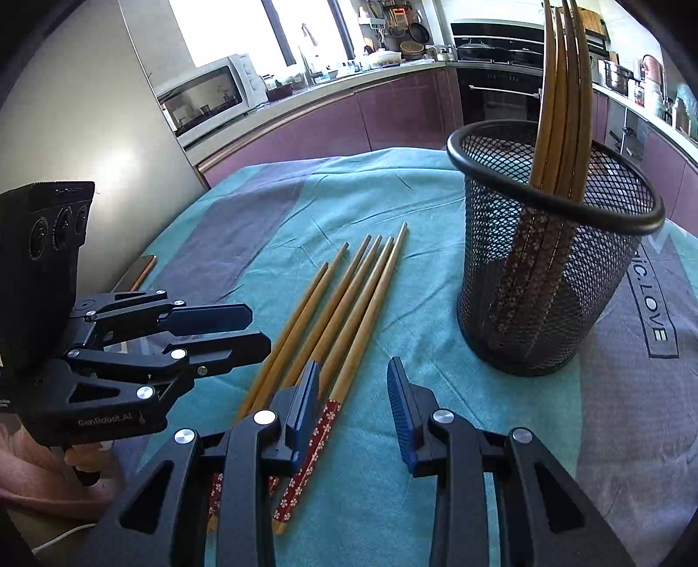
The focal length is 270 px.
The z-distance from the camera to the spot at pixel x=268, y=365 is 6 inches.
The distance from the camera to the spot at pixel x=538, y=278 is 3 inches.
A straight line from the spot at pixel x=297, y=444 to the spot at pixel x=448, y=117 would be 95 inches long.
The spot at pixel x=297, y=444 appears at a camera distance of 3 inches.
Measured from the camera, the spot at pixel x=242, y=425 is 3 inches away.
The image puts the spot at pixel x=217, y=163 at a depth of 22 inches.
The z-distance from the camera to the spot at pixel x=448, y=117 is 67 inches.
